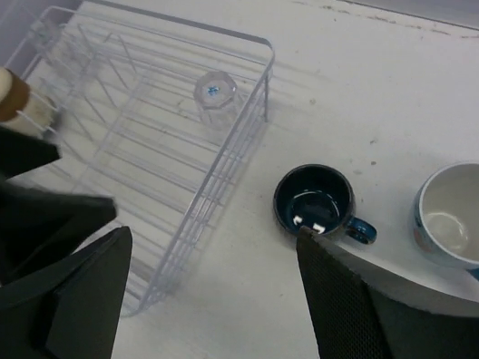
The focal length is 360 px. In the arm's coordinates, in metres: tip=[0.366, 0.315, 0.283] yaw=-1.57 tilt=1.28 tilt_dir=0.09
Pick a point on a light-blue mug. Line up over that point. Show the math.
Light-blue mug: at (454, 218)
Going straight down, the gripper lands at: (282, 290)
Error right in the image ≈ 0.178 m
Error up in the image ≈ 0.064 m
Image right, in the arm's axes = (cos(yaw), sin(yaw)) = (cos(-1.57), sin(-1.57)) = (0.001, -1.000)
Image up, in the arm's axes = (-sin(yaw), cos(yaw)) = (1.000, 0.001)
Move = error right × image right + error up × image up = 0.178 × (0.001, -1.000) + 0.064 × (1.000, 0.001) = (0.064, -0.178) m
New position = tip + move = (0.366, 0.315) + (0.064, -0.178) = (0.430, 0.137) m
Distance to move = √(0.064² + (-0.178)²) = 0.189 m
Already lined up (within 0.02 m)? 0.189 ≥ 0.02, so no
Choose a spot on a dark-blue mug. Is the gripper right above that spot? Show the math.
Dark-blue mug: at (313, 195)
Going straight down, the gripper lands at: (282, 290)
Error right in the image ≈ 0.042 m
Error up in the image ≈ 0.099 m
Image right, in the arm's axes = (cos(yaw), sin(yaw)) = (cos(-1.57), sin(-1.57)) = (0.001, -1.000)
Image up, in the arm's axes = (-sin(yaw), cos(yaw)) = (1.000, 0.001)
Move = error right × image right + error up × image up = 0.042 × (0.001, -1.000) + 0.099 × (1.000, 0.001) = (0.099, -0.042) m
New position = tip + move = (0.366, 0.315) + (0.099, -0.042) = (0.465, 0.273) m
Distance to move = √(0.099² + (-0.042)²) = 0.108 m
Lined up (within 0.02 m)? 0.108 ≥ 0.02, so no
